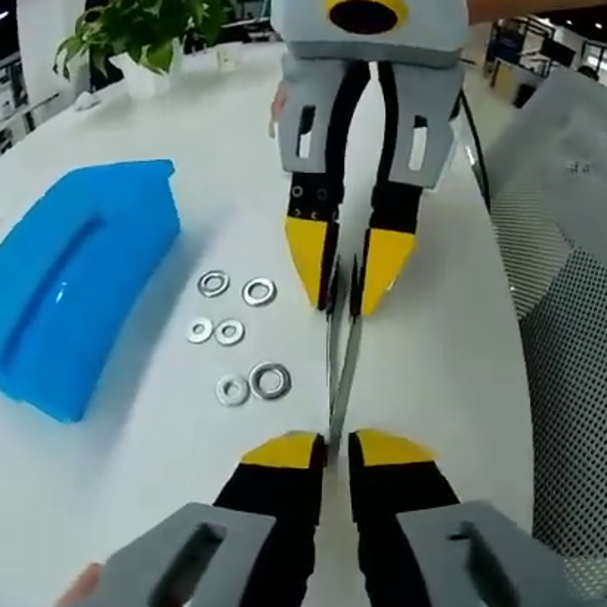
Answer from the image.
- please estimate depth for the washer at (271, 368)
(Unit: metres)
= 0.141
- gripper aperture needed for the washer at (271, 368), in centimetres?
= 1.9
